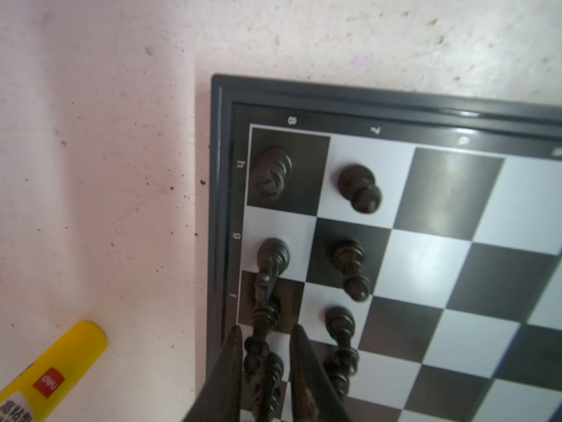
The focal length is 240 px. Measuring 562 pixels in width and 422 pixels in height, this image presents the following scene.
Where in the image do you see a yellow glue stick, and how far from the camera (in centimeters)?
[45, 376], 11.5 centimeters

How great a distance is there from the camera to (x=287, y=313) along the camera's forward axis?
0.105 meters

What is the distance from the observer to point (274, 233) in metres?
0.094

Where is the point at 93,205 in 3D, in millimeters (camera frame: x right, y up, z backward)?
(-101, 3, -119)

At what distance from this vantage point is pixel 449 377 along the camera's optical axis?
0.108 meters

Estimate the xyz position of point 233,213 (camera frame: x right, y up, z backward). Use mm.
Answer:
(-19, -1, -93)

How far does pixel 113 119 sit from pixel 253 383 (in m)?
0.139

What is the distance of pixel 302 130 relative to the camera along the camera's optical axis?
0.081 meters

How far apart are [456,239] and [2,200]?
0.736 ft

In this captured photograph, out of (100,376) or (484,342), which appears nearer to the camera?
(484,342)

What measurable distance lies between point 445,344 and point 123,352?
184mm

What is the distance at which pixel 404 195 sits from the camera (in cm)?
8.5

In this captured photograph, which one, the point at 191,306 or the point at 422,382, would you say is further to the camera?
the point at 191,306

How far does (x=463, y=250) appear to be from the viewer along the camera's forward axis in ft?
0.295

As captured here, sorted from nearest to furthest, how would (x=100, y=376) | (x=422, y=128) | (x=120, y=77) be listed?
(x=422, y=128) → (x=120, y=77) → (x=100, y=376)

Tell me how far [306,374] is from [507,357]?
90 millimetres

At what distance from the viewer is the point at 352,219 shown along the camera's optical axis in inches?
3.52

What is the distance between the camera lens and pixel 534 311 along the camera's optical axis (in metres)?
0.095
